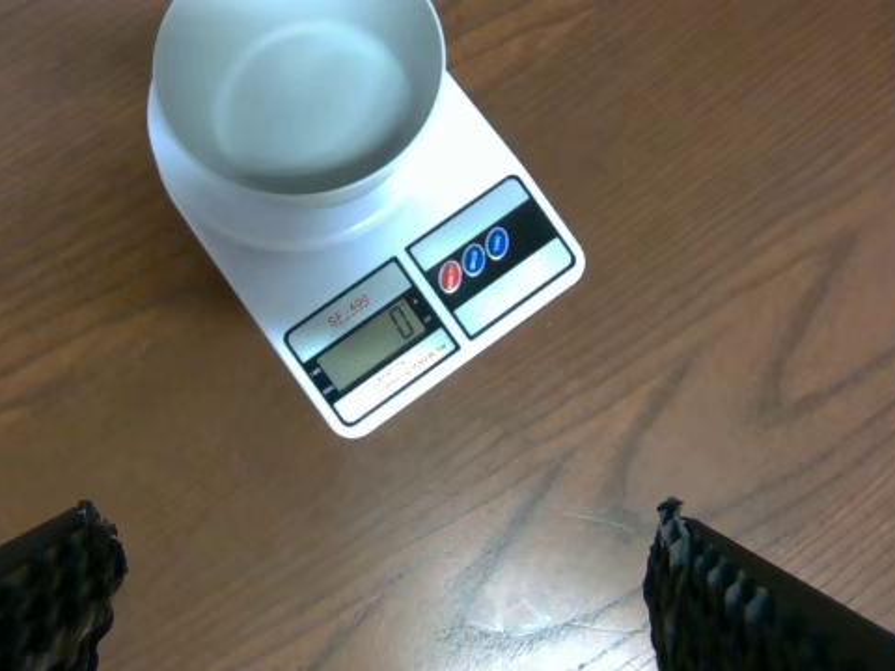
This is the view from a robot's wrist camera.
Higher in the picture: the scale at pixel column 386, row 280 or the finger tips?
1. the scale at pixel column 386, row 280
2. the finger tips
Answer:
1. the scale at pixel column 386, row 280
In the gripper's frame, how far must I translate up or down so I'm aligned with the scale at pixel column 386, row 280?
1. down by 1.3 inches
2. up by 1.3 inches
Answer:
1. down by 1.3 inches
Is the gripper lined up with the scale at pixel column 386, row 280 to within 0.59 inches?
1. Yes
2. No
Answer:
2. No
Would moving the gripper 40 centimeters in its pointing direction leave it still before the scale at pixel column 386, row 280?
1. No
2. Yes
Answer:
1. No
